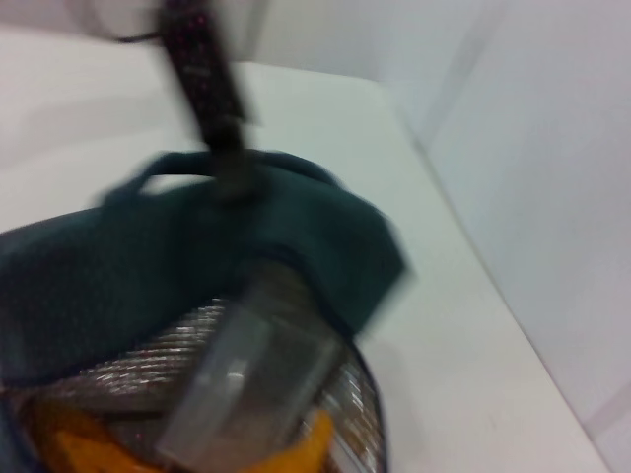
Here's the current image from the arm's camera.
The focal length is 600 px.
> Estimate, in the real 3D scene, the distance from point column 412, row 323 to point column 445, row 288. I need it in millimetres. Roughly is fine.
65 millimeters
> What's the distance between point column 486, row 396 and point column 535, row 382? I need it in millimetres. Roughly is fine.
57 millimeters
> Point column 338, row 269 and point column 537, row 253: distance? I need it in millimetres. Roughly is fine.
296 millimeters
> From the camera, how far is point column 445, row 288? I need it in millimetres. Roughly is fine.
578 millimeters
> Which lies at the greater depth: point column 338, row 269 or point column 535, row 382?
Point column 535, row 382
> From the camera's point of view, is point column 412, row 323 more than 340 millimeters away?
Yes
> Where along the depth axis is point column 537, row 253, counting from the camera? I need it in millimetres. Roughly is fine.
533 millimeters
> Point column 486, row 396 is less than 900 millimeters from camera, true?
Yes
